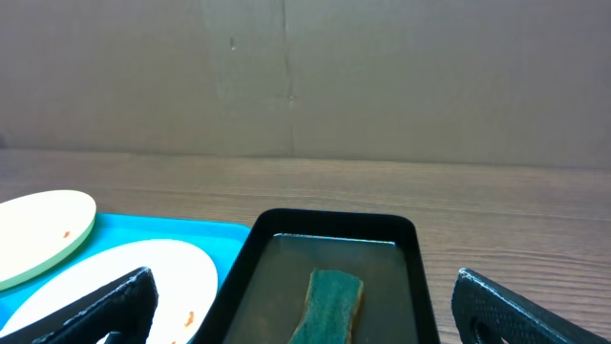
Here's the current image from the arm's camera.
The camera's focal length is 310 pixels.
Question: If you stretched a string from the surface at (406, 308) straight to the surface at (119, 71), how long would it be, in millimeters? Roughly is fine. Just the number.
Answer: 681

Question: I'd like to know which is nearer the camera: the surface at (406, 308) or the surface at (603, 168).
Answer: surface at (406, 308)

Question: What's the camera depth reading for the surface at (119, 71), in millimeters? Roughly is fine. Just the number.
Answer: 640

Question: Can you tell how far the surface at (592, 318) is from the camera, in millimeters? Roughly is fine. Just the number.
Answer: 284

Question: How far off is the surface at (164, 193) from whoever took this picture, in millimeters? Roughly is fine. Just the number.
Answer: 540

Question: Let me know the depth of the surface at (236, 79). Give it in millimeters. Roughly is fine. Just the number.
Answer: 601

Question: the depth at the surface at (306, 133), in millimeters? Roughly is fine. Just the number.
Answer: 627

